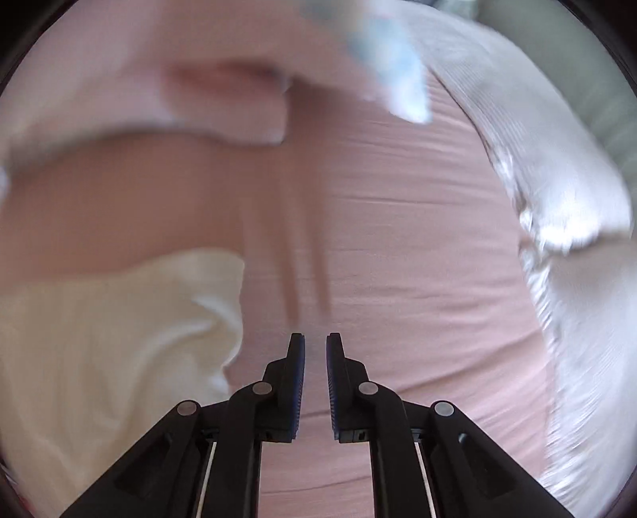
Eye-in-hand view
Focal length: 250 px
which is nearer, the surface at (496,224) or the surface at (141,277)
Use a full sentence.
From the camera's viewpoint, the closer of the surface at (496,224) and the surface at (141,277) is the surface at (141,277).
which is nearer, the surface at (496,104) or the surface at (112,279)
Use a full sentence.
From the camera's viewpoint, the closer of the surface at (496,104) and the surface at (112,279) is the surface at (112,279).
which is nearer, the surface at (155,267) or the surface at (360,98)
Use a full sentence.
From the camera's viewpoint, the closer of the surface at (155,267) and the surface at (360,98) is the surface at (155,267).
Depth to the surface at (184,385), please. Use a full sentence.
In this image, the depth of the surface at (184,385) is roughly 11.3 cm.
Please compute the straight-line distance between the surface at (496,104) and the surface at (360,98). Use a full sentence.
The surface at (360,98) lies at a distance from the surface at (496,104) of about 16.9 cm.
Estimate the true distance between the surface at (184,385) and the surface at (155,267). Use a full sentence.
From the surface at (184,385) to the surface at (155,267) it is 7.3 cm.
